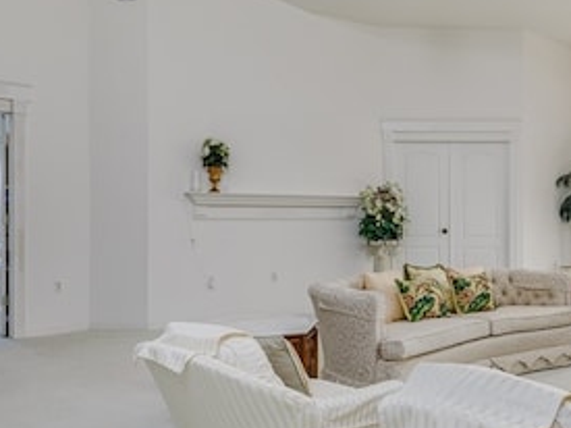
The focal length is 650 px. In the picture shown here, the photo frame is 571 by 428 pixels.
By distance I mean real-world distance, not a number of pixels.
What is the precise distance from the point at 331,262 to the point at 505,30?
11.8 ft

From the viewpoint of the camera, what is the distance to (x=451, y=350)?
4.20 m

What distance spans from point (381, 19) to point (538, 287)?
4.21 metres

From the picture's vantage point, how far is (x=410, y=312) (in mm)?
4450

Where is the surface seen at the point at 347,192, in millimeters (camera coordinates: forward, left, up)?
(7860, -786, 259)

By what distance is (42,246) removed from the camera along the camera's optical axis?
6.51 m

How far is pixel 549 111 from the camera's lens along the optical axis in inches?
322

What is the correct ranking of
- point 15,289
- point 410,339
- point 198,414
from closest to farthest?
point 198,414 → point 410,339 → point 15,289

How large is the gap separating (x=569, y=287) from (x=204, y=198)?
3681 millimetres

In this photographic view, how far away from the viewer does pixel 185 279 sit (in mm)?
6821

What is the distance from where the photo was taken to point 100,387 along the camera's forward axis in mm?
4623

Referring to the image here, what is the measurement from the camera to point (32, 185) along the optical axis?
6487mm

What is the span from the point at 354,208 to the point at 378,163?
69 centimetres

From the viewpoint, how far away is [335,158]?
307 inches

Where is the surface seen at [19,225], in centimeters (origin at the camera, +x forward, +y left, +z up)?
(641, 242, -12)

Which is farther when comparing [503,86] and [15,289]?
[503,86]

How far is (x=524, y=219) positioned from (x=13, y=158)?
5630 millimetres

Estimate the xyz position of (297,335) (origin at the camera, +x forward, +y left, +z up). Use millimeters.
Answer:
(3814, -89, -715)

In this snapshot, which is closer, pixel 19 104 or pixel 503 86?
pixel 19 104

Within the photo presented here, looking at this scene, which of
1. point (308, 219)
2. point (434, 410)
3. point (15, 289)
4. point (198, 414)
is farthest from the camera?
point (308, 219)

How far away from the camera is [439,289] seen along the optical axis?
4595mm

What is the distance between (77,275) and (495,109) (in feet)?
16.8
